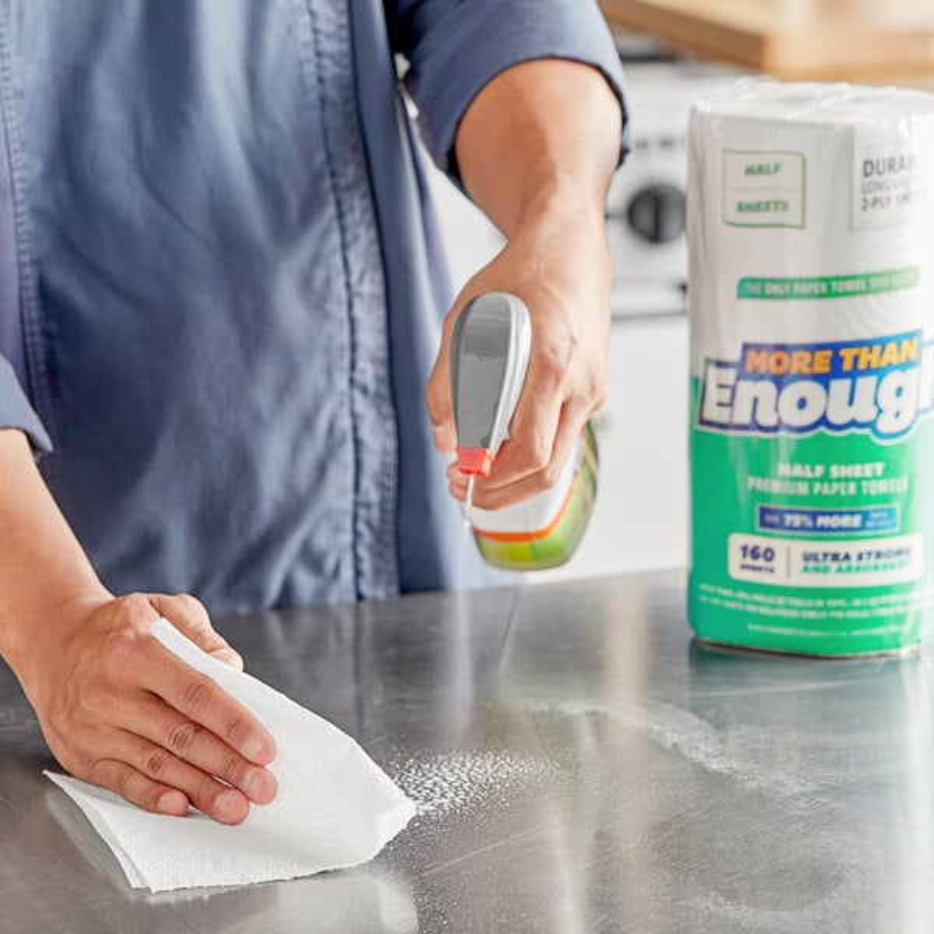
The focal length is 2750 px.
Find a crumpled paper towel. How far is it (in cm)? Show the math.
Position in the image: (270, 835)
Edge pixels: (92, 825), (394, 785)
Span in pixels = sqrt((394 - 92)^2 + (825 - 785)^2) = 305 px
True span ≈ 15.2 cm
Depth = focal length * true span / span in pixels = 2750 * 15.2 / 305 = 137.0 cm
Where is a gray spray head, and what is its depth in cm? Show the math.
Position in the image: (488, 371)
Edge pixels: (472, 472), (500, 293)
Span in pixels = sqrt((500 - 472)^2 + (472 - 293)^2) = 181 px
True span ≈ 9.6 cm
Depth = focal length * true span / span in pixels = 2750 * 9.6 / 181 = 145.9 cm
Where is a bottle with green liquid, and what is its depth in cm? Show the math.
Position in the image: (486, 430)
Edge pixels: (474, 299), (545, 567)
Span in pixels = sqrt((545 - 474)^2 + (567 - 299)^2) = 277 px
True span ≈ 14.7 cm
Depth = focal length * true span / span in pixels = 2750 * 14.7 / 277 = 145.9 cm
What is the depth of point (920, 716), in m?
1.534
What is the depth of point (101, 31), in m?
1.694
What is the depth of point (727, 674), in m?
1.599
